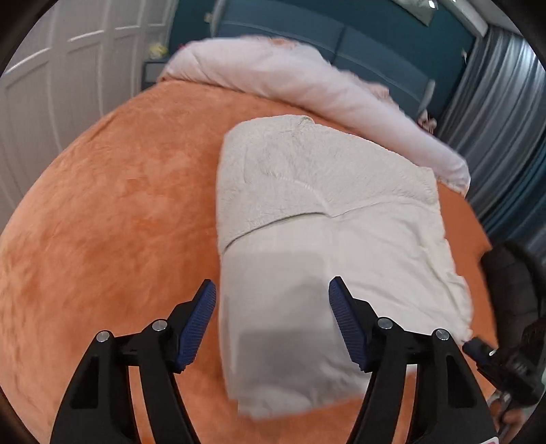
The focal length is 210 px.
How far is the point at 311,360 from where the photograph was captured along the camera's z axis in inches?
3.92

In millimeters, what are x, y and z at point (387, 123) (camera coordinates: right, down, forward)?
(448, -418, 676)

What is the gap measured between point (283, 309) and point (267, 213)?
7.8 cm

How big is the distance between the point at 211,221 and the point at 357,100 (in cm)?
72.7

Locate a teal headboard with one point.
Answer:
(341, 44)

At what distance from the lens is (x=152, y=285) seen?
20.3 cm

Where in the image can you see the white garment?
(324, 222)

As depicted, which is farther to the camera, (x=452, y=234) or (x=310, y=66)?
(x=310, y=66)

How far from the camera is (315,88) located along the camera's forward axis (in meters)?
0.638

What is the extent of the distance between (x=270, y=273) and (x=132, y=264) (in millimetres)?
181

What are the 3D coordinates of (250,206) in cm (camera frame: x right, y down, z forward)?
(-1.9, -1.9, 17.4)

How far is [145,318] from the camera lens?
0.180m

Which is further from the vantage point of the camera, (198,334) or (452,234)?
(452,234)

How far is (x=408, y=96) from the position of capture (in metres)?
1.244

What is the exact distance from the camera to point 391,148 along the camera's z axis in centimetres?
73.8

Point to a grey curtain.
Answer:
(495,120)

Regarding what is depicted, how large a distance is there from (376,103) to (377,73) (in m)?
0.948

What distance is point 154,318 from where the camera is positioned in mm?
183

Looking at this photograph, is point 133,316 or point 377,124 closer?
point 133,316

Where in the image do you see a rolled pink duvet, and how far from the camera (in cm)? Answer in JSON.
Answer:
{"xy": [290, 79], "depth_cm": 62.6}

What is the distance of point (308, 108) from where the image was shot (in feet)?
2.328
